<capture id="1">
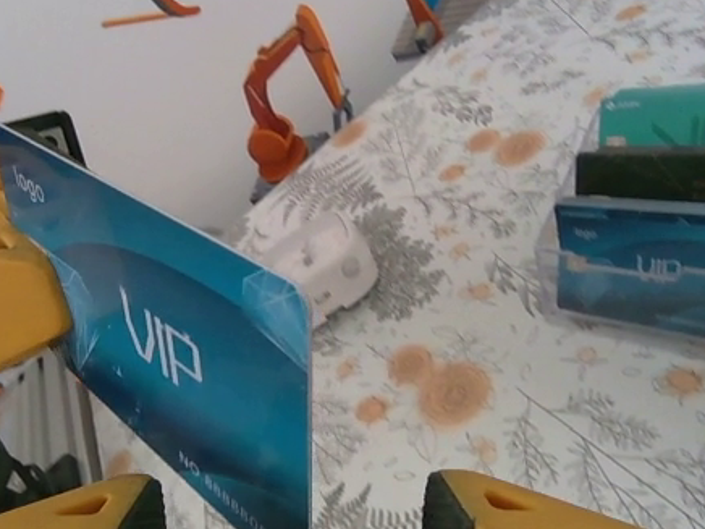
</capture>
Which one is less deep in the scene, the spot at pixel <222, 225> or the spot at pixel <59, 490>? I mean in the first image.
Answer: The spot at pixel <59, 490>.
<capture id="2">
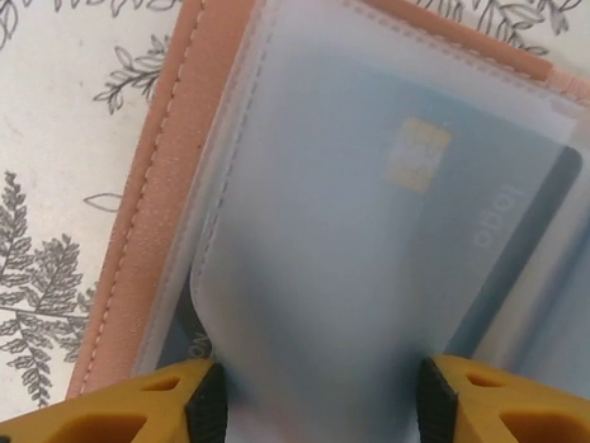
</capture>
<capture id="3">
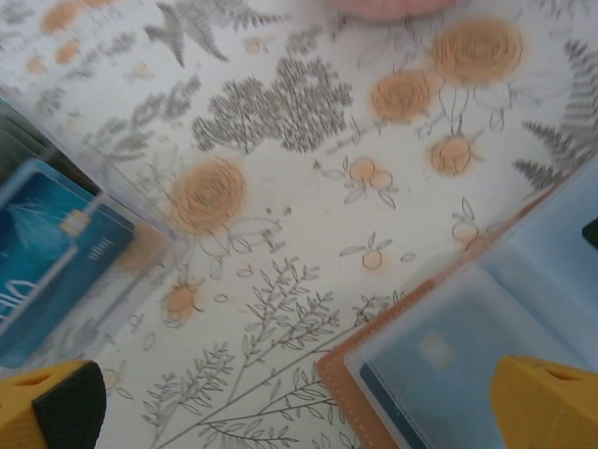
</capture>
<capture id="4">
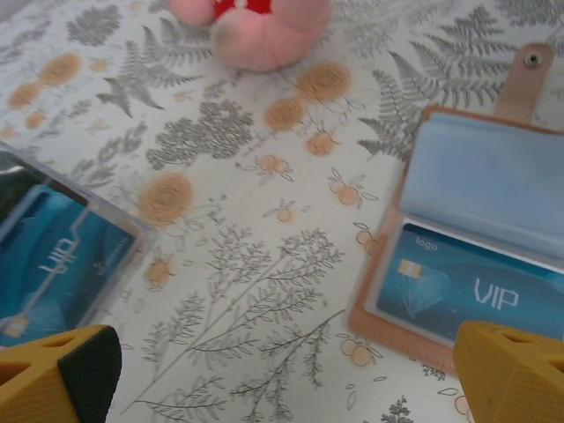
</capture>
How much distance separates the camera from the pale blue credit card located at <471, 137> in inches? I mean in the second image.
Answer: 3 inches.
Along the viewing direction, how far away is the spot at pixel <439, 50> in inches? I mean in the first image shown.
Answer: 28 inches.
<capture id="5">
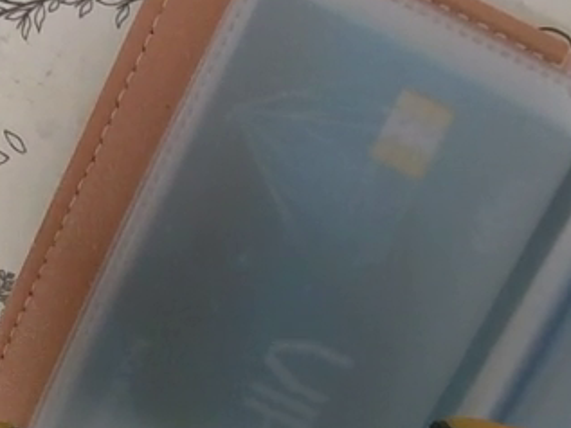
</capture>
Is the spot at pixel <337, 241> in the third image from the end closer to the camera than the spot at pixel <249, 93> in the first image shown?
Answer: Yes.
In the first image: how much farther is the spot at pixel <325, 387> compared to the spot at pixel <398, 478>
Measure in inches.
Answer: 3 inches.
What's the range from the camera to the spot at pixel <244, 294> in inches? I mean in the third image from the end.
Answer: 7 inches.
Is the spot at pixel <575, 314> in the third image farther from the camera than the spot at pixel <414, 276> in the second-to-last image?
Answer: No.
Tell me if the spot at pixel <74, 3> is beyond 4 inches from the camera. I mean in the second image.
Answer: No.
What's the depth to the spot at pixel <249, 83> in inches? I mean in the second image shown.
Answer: 3 inches.
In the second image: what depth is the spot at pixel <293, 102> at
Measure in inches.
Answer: 3 inches.
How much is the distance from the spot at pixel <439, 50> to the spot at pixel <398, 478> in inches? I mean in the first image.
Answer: 19 inches.
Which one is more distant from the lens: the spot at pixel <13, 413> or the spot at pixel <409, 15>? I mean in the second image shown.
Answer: The spot at pixel <13, 413>.
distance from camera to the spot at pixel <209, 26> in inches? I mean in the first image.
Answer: 26 inches.
